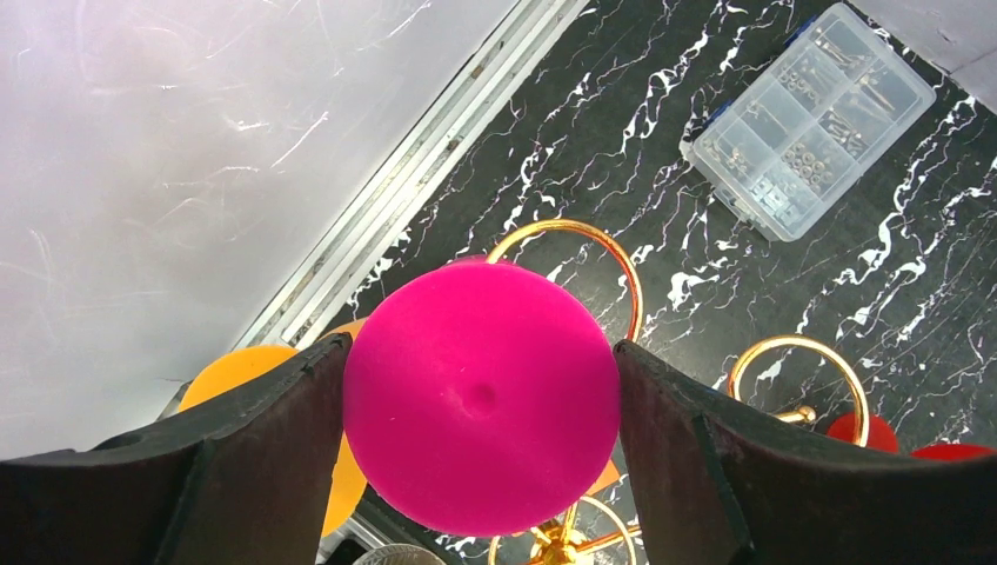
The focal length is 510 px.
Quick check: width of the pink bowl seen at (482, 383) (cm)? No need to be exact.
7 centimetres.
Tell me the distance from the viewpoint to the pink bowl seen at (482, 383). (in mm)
135 millimetres.
